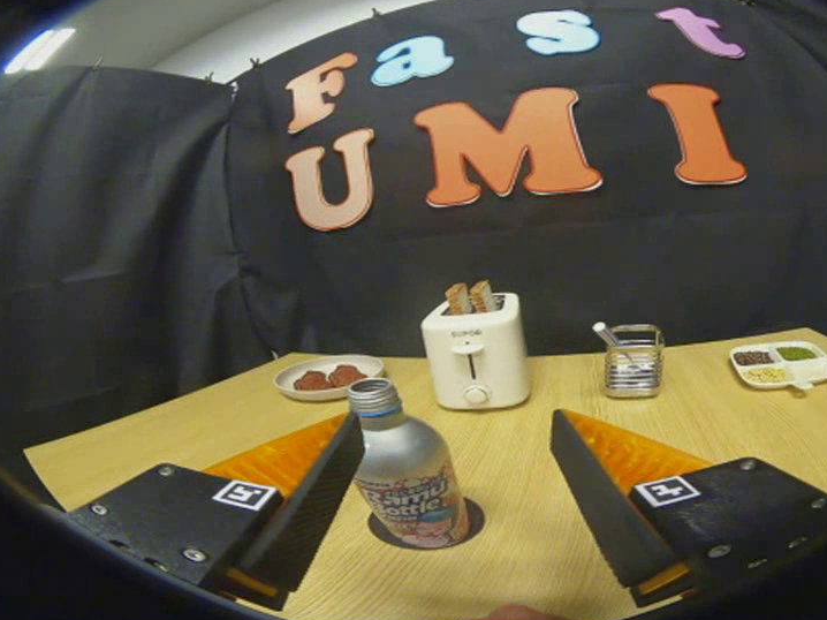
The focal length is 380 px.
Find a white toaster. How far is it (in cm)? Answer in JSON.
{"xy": [473, 340], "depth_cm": 47.8}
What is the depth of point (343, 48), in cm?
82.8
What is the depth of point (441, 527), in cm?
22.0
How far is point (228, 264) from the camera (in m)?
0.99
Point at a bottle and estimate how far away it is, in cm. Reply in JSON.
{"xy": [407, 476], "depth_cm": 19.7}
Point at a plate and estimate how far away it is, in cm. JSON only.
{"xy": [325, 363], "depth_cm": 77.3}
